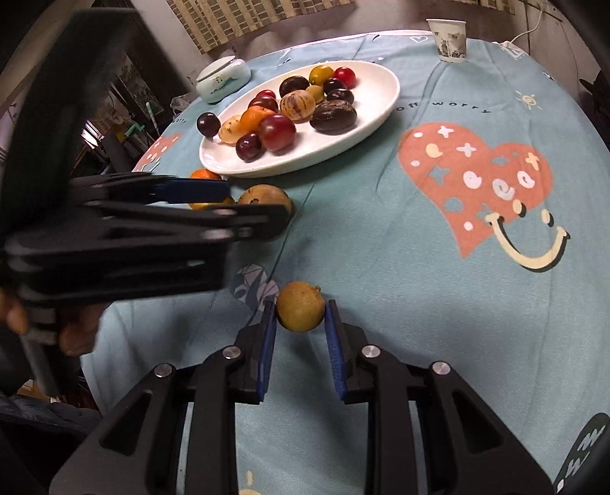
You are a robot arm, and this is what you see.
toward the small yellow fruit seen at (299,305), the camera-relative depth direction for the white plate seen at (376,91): closer
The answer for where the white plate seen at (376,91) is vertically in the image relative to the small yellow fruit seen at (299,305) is up.
